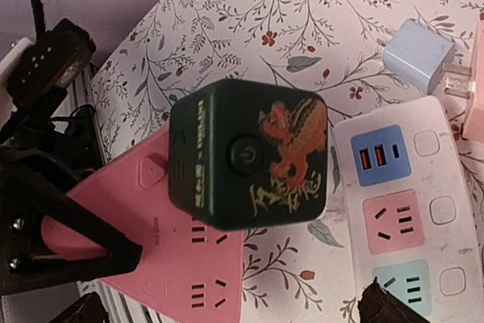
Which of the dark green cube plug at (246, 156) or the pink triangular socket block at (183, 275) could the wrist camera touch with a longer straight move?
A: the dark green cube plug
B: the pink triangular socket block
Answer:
B
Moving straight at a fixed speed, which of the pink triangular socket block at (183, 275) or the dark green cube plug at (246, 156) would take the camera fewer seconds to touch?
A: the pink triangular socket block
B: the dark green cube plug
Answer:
B
